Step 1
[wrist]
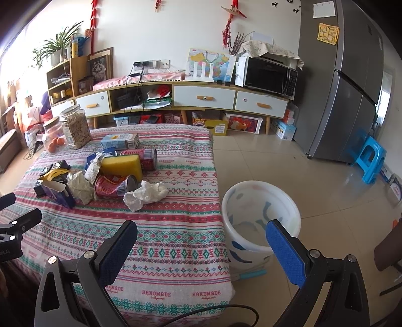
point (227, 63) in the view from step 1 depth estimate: 106.0 centimetres
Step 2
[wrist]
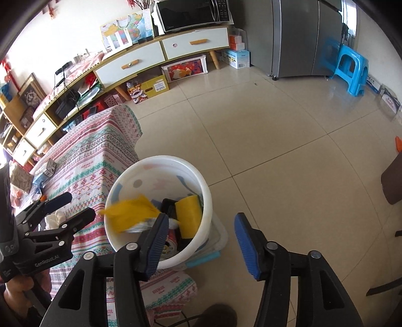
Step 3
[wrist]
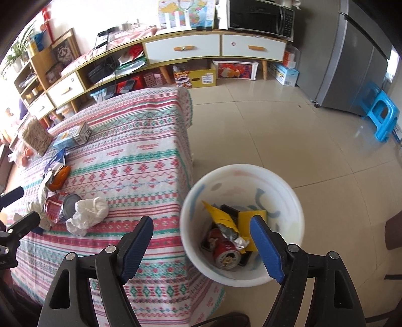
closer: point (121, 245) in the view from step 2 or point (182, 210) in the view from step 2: point (121, 245) in the view from step 2
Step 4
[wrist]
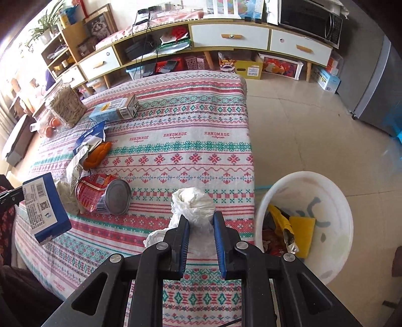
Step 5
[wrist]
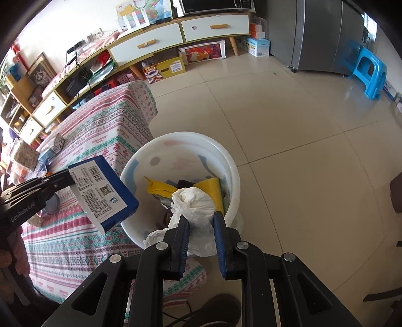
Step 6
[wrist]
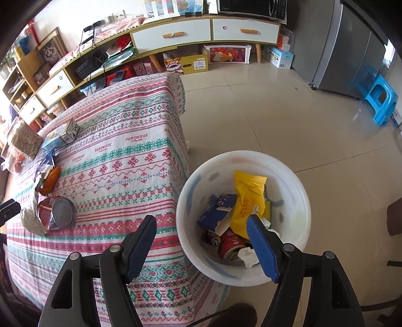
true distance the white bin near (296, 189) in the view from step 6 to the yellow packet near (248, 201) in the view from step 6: 8.8 centimetres
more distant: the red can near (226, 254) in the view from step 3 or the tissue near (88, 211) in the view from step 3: the red can
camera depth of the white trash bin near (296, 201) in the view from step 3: 21.1 centimetres
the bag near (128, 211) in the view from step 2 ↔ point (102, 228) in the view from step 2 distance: 6.1 centimetres
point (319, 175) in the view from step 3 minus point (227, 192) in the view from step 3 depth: 26.8 centimetres
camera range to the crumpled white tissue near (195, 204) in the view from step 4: 12.0 centimetres
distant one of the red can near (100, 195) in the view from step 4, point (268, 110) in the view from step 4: point (268, 110) in the view from step 4
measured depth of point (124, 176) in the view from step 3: 24.2 centimetres
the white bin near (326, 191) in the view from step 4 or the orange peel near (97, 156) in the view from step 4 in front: the white bin
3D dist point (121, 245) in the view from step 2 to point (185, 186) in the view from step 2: 18.1 centimetres
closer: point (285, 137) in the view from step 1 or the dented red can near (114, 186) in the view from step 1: the dented red can near (114, 186) in the view from step 1
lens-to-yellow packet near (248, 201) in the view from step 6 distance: 25.7 centimetres
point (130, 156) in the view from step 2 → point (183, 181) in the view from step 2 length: 22.1 centimetres
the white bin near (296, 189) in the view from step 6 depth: 19.9 centimetres
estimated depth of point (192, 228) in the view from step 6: 23.5 centimetres
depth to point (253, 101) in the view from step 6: 71.1 centimetres
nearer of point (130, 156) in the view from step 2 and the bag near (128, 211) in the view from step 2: the bag near (128, 211) in the view from step 2
